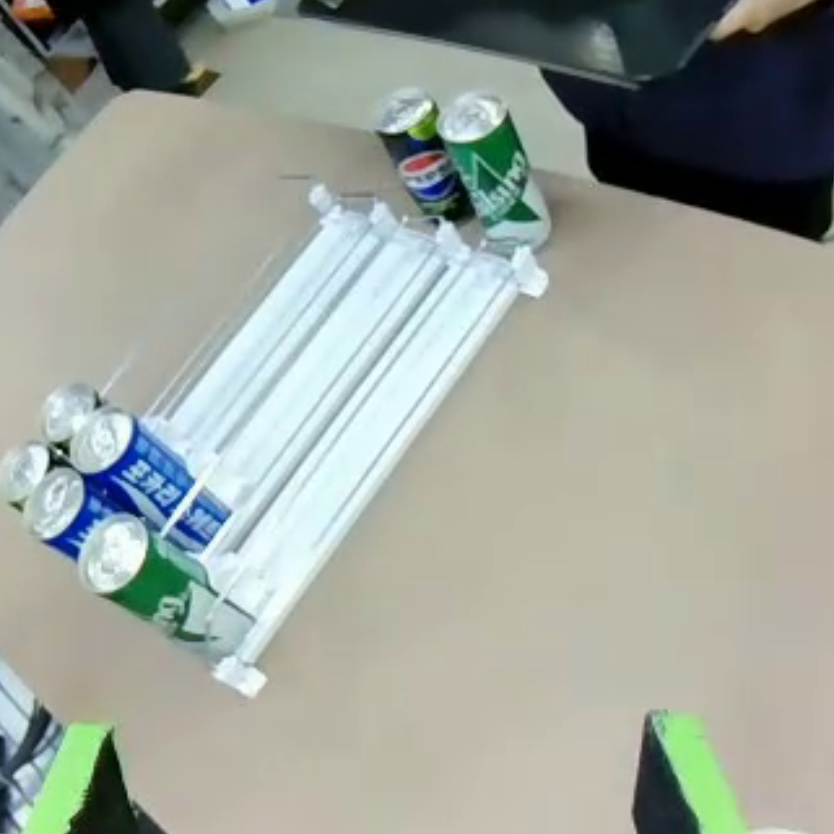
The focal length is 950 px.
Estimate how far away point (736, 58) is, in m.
0.76
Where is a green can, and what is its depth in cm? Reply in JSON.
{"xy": [481, 133], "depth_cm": 63.6}
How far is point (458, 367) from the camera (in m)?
0.70
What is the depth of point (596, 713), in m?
0.54
